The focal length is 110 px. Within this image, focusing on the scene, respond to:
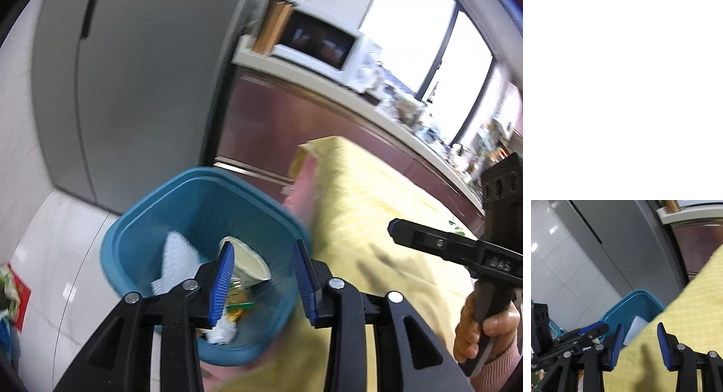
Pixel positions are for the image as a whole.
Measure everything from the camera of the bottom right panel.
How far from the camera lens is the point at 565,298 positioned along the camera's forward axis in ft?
3.65

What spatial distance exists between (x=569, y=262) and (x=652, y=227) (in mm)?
981

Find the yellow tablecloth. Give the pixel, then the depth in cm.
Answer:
(718, 319), 10.8 cm

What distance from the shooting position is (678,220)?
14.80 inches

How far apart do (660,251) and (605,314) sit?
406 millimetres

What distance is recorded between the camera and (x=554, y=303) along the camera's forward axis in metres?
1.04

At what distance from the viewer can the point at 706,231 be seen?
12.83 inches

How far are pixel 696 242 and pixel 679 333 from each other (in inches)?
19.42

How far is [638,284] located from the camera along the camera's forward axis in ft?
3.13

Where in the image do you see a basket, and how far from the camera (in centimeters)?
(554, 329), 88.3 centimeters

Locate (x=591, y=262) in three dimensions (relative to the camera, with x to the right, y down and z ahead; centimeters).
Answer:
(-42.0, -38.9, 120.6)

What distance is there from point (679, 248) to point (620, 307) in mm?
460

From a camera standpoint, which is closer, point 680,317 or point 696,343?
point 696,343

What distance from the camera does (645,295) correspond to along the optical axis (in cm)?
33.4

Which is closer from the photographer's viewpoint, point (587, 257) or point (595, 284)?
point (587, 257)

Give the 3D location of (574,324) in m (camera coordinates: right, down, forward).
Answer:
(-0.658, 0.341, 1.218)

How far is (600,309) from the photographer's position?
1.41 metres

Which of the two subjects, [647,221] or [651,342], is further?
[647,221]

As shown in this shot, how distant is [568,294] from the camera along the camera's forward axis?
1122 mm
